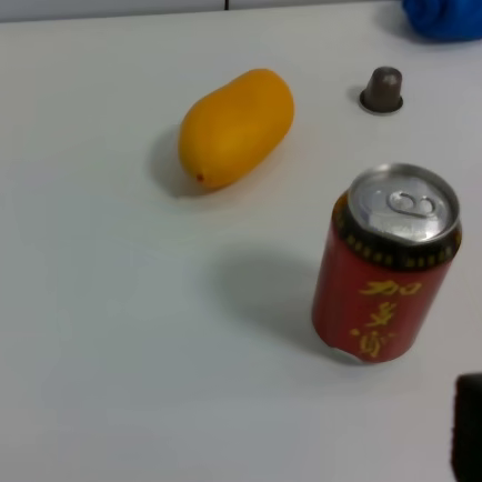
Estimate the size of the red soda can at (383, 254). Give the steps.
True size: about 11.7 cm
Edges: (338, 348), (425, 169)
Size in pixels = sqrt((425 - 338)^2 + (348 - 169)^2) = 199 px
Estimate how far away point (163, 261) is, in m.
0.467
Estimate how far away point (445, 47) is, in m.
0.617
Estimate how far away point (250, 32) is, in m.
0.640
